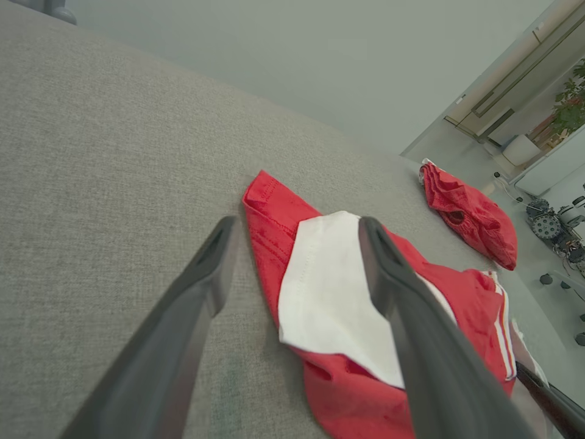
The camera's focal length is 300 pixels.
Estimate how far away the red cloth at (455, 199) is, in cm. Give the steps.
True span ≈ 18.4 cm
Endpoints: (422, 167), (516, 256)
Apparent span = √((516 − 422)² + (256 − 167)²) = 129 px
Depth = focal length × true span ÷ apparent span = 300 × 18.4 ÷ 129 = 42.8 cm
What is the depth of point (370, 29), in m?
0.626
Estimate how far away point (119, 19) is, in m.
0.504
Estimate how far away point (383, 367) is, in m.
0.167
